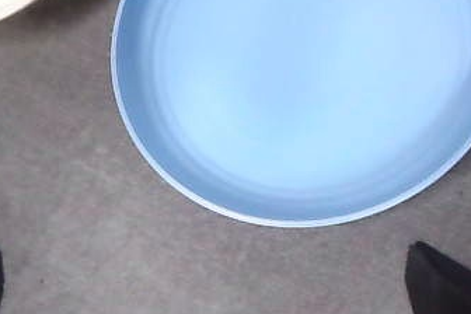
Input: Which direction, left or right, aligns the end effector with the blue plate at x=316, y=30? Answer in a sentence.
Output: To reach the blue plate, the hand has to go right.
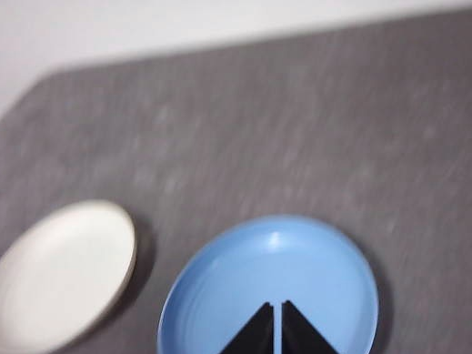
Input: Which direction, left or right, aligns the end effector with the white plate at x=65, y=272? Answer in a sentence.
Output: To reach the white plate at x=65, y=272, the hand has to go left.
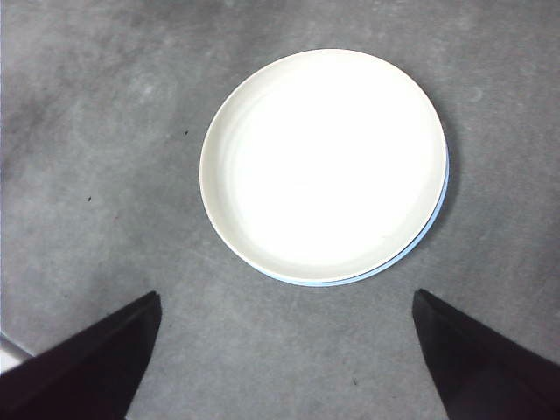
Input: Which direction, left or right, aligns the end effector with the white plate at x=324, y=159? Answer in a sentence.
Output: To reach the white plate, the hand has to go right.
